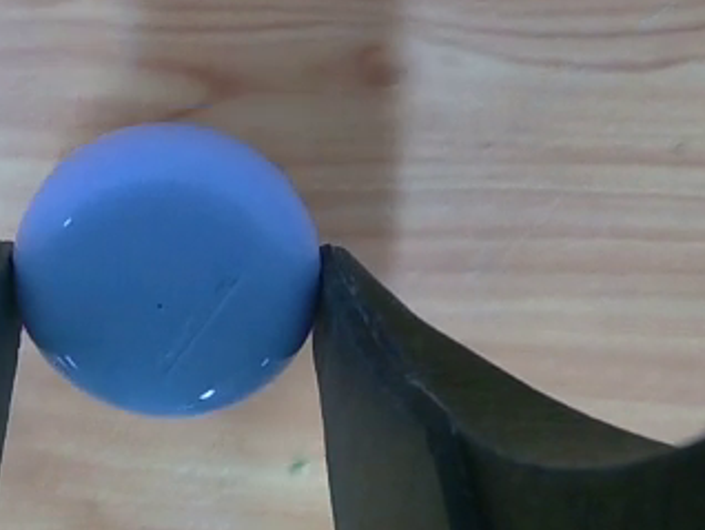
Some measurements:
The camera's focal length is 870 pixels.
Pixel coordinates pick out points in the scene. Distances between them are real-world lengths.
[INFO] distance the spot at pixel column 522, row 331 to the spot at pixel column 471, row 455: 118 mm.
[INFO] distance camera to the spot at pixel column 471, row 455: 69 mm.
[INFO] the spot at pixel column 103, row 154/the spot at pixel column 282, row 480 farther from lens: The spot at pixel column 282, row 480.
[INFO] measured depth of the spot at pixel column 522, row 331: 185 mm.
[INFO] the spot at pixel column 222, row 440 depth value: 189 mm.
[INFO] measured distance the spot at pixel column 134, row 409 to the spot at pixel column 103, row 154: 40 mm.
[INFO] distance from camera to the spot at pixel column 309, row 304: 134 mm.
